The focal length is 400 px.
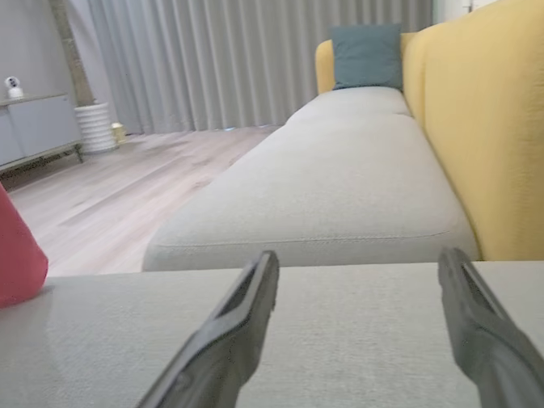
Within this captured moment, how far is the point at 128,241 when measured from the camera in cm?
163.3

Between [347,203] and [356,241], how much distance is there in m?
0.094

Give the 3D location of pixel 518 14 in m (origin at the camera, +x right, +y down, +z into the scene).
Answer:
(0.330, -0.259, 0.498)

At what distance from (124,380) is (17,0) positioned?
3.694 meters

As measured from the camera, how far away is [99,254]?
1.551 meters

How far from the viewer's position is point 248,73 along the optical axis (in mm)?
3804

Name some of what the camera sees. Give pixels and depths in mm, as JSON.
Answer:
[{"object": "low cabinet", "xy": [28, 125], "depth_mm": 2811}, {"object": "teal cushion", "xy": [367, 56], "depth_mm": 2586}]

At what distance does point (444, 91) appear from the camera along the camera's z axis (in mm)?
997

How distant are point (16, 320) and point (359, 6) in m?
3.571

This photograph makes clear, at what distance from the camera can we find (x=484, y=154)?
1.894ft

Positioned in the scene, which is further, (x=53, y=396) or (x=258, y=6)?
(x=258, y=6)

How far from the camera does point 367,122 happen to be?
4.390ft

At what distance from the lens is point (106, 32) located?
400.1 cm

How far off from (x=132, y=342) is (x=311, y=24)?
142.08 inches

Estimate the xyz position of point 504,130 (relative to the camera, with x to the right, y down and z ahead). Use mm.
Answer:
(310, -101, 493)

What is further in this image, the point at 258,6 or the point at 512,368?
the point at 258,6

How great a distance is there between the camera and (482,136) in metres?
0.591

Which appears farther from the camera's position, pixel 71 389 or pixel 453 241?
pixel 453 241
